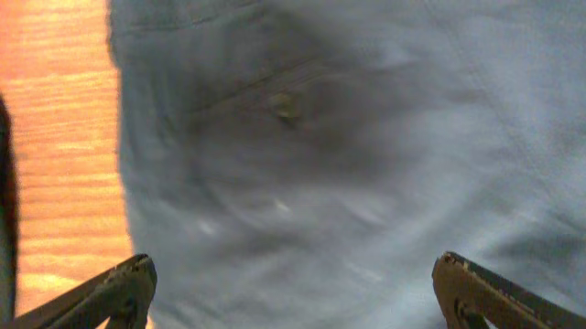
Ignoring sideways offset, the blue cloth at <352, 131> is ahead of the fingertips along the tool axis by 12.6 centimeters.
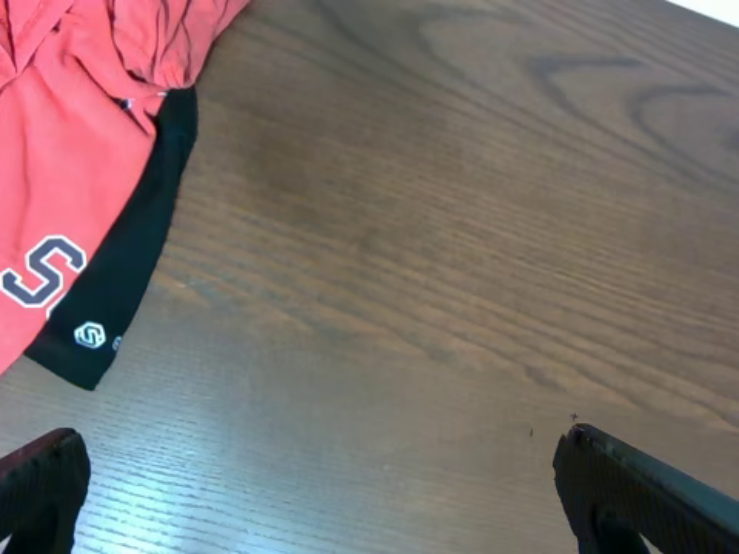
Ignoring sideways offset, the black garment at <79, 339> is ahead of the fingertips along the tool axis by 20.2 centimeters.
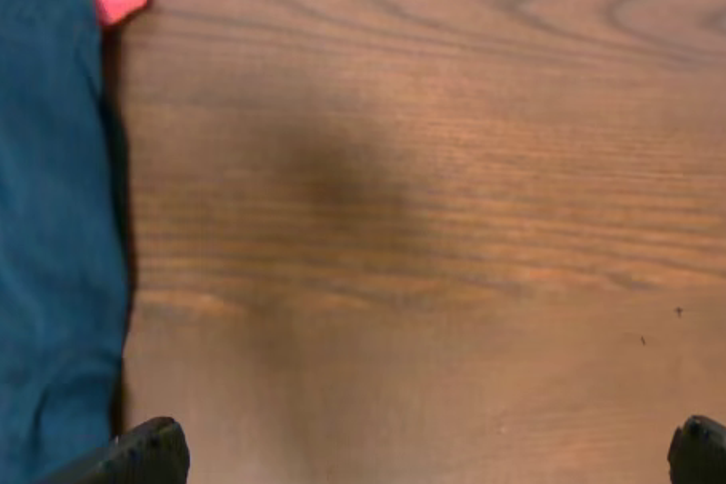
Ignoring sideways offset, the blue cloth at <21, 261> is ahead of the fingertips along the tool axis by 17.2 centimeters.
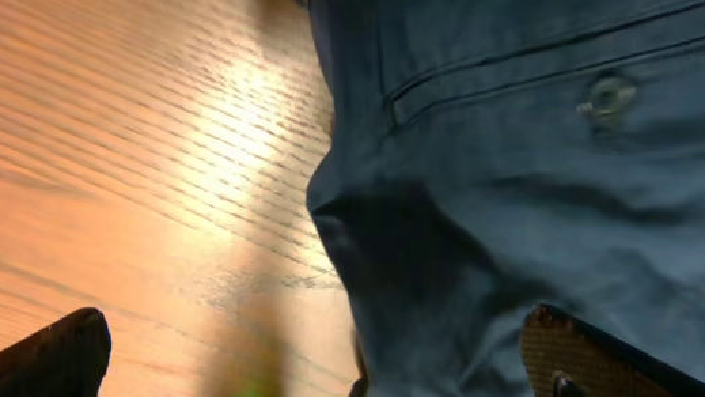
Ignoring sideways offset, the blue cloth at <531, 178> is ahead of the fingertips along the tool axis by 8.7 centimeters.
